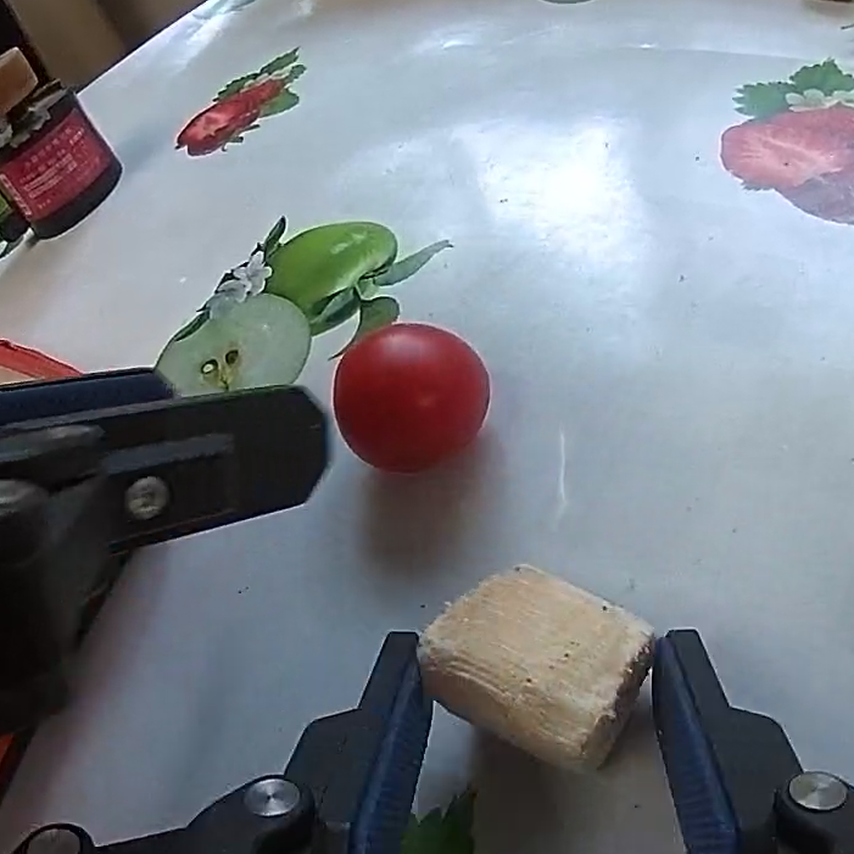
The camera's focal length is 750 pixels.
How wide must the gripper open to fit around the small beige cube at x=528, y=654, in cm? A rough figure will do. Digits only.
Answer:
3
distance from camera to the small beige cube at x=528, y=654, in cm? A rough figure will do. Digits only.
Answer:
11
